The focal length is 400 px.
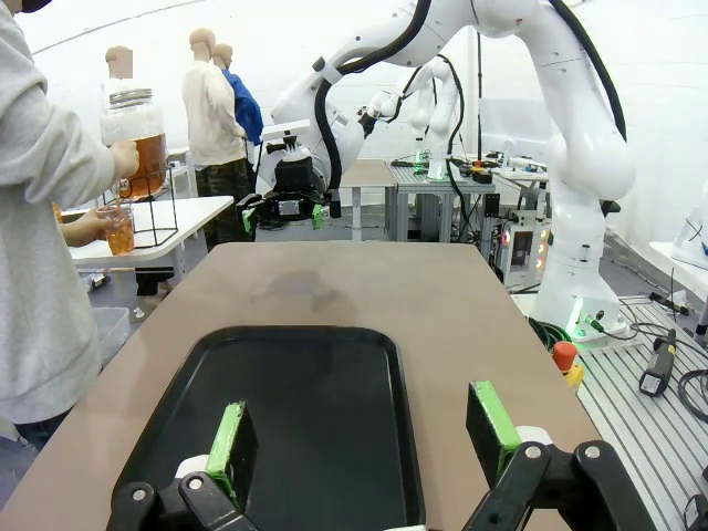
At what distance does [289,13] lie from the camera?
10.594 feet

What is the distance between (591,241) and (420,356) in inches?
16.64

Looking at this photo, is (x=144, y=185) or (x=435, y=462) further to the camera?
(x=144, y=185)

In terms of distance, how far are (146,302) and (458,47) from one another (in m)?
3.52

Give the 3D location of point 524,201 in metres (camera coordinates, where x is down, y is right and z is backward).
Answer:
(-0.711, 1.332, -3.055)

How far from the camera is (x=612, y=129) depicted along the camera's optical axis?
1.721 ft

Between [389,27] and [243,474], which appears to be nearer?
[243,474]

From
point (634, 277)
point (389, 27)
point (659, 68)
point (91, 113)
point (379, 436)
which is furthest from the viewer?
point (91, 113)

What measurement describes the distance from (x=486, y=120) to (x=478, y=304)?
2155 mm

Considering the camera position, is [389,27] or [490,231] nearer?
[389,27]

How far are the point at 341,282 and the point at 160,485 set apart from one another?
46.0cm

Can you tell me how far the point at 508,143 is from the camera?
7.207ft

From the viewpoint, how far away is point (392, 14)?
557 millimetres

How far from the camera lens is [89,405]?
383 mm

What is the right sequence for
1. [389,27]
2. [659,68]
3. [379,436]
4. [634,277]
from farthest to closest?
[634,277], [659,68], [389,27], [379,436]

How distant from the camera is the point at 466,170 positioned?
2.36 metres

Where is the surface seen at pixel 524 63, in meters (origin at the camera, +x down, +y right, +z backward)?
(-2.256, 1.624, -3.342)

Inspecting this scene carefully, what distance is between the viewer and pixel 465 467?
336mm

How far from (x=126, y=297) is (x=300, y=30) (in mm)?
2954

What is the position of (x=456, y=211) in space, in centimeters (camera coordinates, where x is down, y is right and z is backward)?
(-50.7, 61.8, -256.5)

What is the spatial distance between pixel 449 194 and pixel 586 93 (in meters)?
1.74

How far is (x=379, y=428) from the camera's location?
38.1 cm

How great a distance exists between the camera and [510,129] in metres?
2.19
